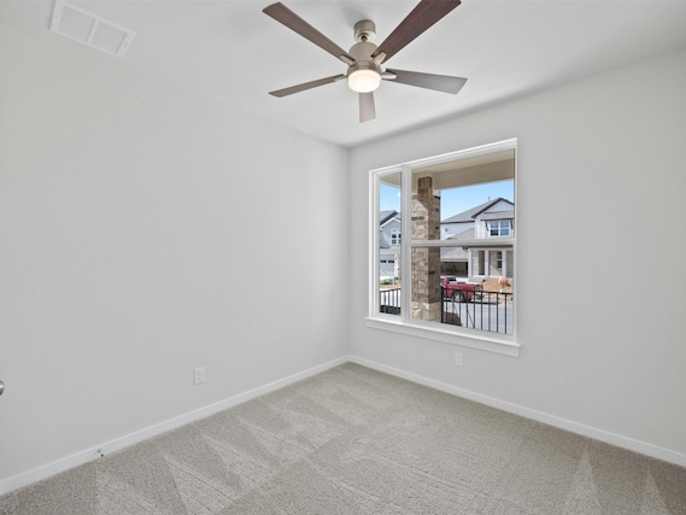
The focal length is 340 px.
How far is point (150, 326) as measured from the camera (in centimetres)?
249

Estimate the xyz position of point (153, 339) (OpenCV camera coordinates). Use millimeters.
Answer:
(-1361, 592, 2510)

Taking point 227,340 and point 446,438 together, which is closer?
point 446,438

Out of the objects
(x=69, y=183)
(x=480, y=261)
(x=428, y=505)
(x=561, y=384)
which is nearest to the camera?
(x=428, y=505)

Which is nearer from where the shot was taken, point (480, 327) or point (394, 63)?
point (394, 63)

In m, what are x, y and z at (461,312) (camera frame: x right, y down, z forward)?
(1.21, 0.56, 3.46)

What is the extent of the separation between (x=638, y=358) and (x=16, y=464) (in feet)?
12.5

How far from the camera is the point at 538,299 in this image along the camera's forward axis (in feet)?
8.76

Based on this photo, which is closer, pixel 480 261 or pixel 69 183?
pixel 69 183

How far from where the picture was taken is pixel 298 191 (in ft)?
11.6

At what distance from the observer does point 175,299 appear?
262 centimetres

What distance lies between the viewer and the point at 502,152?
3025 mm

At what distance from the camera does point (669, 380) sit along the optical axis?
2124 millimetres

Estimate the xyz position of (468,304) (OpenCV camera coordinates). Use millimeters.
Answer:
(1264, 473, 3417)

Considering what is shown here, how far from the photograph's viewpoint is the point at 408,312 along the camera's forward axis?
12.1 feet

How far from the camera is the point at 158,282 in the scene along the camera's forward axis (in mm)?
2529

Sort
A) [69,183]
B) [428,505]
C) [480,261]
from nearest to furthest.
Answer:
[428,505]
[69,183]
[480,261]

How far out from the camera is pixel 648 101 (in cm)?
217

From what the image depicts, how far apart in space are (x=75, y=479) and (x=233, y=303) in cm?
144

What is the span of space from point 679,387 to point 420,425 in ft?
5.47

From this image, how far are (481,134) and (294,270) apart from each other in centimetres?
215

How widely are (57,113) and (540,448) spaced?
12.3 feet

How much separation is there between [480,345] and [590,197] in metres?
1.45
